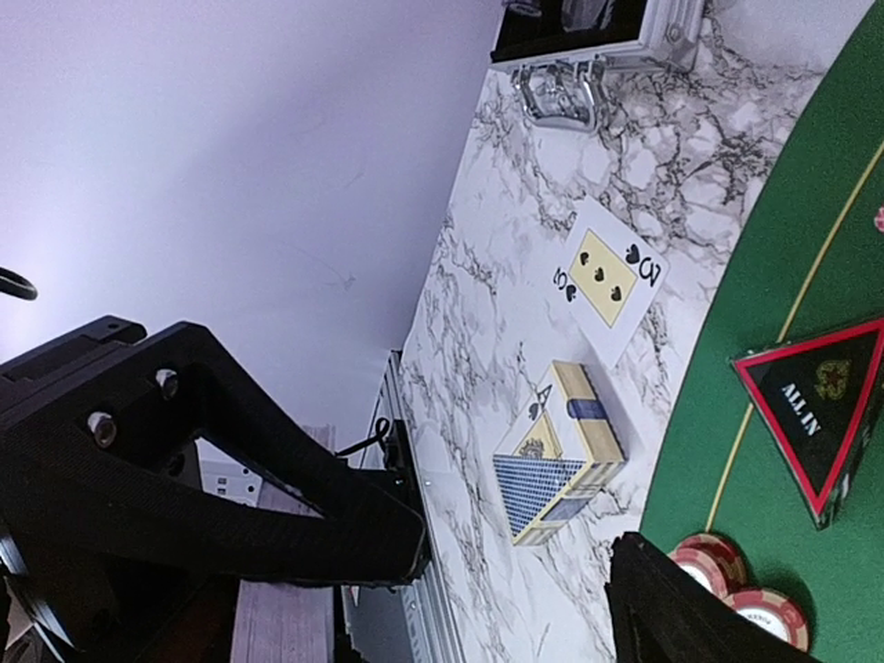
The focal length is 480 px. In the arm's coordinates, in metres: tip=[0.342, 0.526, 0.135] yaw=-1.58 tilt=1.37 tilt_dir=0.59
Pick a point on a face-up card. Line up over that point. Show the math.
Face-up card: pixel (609, 275)
Where the gripper would land: (754, 528)
Offset right in the picture: about -0.051 m
Offset up in the picture: about 0.136 m
Picture right, in the arm's axes = (cos(yaw), sin(yaw)) = (cos(-1.58), sin(-1.58)) = (-0.009, -1.000)
Picture up, in the arm's axes = (-sin(yaw), cos(yaw)) = (1.000, -0.009)
Move = offset right * picture right + offset up * picture up = -0.051 * (-0.009, -1.000) + 0.136 * (1.000, -0.009) = (0.136, 0.050) m
Target = tip + move = (0.342, 0.526) + (0.136, 0.050) = (0.478, 0.576) m
Distance to move = sqrt(0.136^2 + 0.050^2) = 0.145 m
Lined up already (within 0.02 m)? 0.145 >= 0.02, so no
